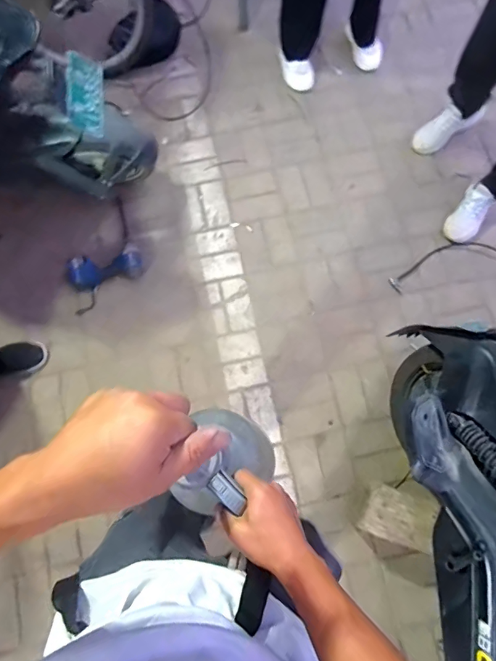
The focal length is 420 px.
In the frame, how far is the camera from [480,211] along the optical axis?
1.45 metres

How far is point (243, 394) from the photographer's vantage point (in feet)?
4.60

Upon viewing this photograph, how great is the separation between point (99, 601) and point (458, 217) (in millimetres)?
1524

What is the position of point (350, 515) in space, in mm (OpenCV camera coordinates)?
(317, 570, 1298)

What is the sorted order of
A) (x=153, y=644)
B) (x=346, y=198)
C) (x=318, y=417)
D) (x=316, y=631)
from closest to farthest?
(x=153, y=644), (x=316, y=631), (x=318, y=417), (x=346, y=198)

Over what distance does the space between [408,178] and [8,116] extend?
1288 mm

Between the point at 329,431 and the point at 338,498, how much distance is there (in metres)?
0.20

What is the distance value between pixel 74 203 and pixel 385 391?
1.22 m

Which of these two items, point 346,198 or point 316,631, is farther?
point 346,198

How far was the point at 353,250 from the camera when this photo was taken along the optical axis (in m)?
1.48

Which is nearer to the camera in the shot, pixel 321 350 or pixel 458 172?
pixel 321 350

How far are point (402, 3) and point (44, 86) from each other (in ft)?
4.85

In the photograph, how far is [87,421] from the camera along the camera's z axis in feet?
0.96

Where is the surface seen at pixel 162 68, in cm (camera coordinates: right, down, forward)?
(-34.5, -105.9, 169.7)

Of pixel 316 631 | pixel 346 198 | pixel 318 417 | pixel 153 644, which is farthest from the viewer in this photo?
pixel 346 198

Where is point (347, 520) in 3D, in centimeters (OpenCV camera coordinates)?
(30.4, 58.4, 129.2)

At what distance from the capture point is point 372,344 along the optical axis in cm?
134.7

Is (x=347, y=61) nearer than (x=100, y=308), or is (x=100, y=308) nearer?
(x=100, y=308)

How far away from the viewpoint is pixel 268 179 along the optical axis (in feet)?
5.20

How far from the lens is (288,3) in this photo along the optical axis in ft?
4.66

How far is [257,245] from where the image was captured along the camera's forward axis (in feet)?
4.98

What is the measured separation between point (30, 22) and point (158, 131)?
773 mm

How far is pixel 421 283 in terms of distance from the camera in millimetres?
1453
